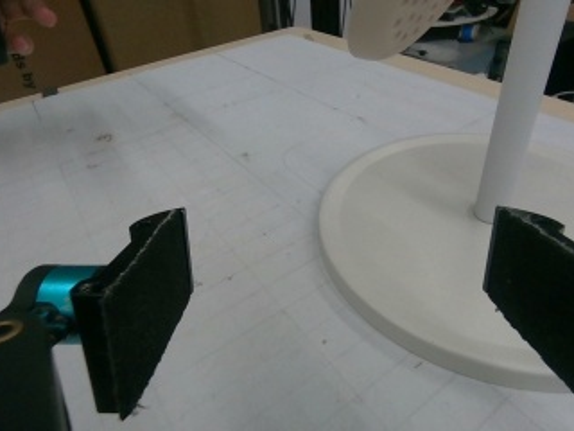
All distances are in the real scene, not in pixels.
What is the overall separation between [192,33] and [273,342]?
1963mm

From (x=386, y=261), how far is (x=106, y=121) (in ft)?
1.15

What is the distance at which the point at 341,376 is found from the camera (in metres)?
0.17

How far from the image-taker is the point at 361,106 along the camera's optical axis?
395 millimetres

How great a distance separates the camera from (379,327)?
7.44 inches

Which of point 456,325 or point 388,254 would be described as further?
point 388,254

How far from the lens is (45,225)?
0.941 feet

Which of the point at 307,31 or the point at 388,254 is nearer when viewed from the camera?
the point at 388,254

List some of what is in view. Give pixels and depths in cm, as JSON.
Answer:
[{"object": "pole", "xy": [515, 108], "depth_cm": 18.5}]

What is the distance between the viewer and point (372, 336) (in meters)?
0.19

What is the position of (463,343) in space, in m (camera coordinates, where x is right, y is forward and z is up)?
(0.077, 0.167, -0.056)

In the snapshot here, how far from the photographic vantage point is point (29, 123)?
43.8cm

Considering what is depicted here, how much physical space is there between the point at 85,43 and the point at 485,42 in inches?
95.99

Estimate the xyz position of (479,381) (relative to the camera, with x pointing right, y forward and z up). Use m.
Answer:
(0.084, 0.166, -0.072)

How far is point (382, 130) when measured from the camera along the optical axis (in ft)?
1.16

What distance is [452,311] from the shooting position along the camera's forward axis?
0.18m

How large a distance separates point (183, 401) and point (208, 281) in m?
0.07

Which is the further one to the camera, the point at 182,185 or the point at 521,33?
the point at 182,185
